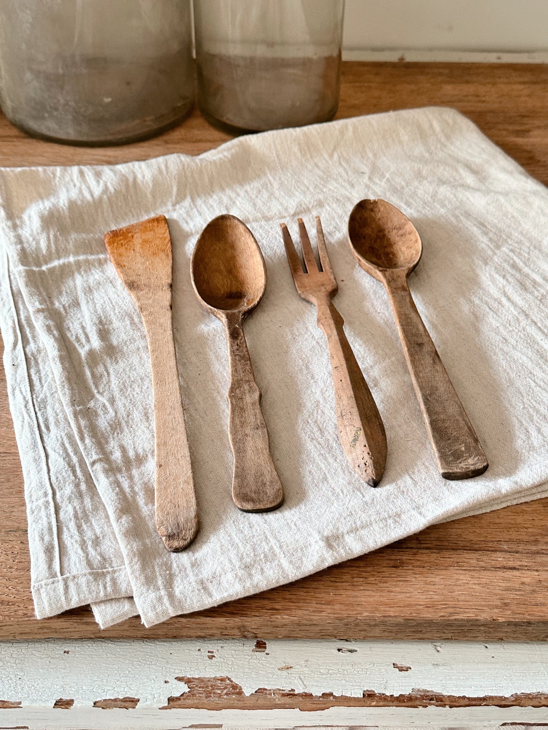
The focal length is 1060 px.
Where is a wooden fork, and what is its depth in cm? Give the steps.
Location: (344, 360)
Edges: (300, 218), (377, 483)
Span in pixels = √((377 − 300)² + (483 − 218)²) = 276 px
Real span ≈ 16.6 cm
Depth = focal length × real span ÷ span in pixels = 1060 × 16.6 ÷ 276 = 63.8 cm
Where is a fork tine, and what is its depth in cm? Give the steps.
Location: (322, 247)
Edges: (316, 216), (333, 277)
Span in pixels = √((333 − 316)² + (277 − 216)²) = 63 px
Real span ≈ 4.5 cm
Depth = focal length × real span ÷ span in pixels = 1060 × 4.5 ÷ 63 = 75.7 cm
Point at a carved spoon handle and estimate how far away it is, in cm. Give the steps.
Location: (434, 389)
Edges: (390, 272), (468, 478)
Span in pixels = √((468 − 390)² + (478 − 272)²) = 220 px
Real span ≈ 13.1 cm
Depth = focal length × real span ÷ span in pixels = 1060 × 13.1 ÷ 220 = 63.1 cm
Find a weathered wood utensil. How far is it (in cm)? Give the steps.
Location: (169, 417)
Edges: (142, 221), (183, 548)
Span in pixels = √((183 − 142)² + (548 − 221)²) = 330 px
Real span ≈ 20.5 cm
Depth = focal length × real span ÷ span in pixels = 1060 × 20.5 ÷ 330 = 65.8 cm
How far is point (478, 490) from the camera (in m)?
0.594
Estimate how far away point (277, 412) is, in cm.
63.5
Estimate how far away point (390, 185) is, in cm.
82.0
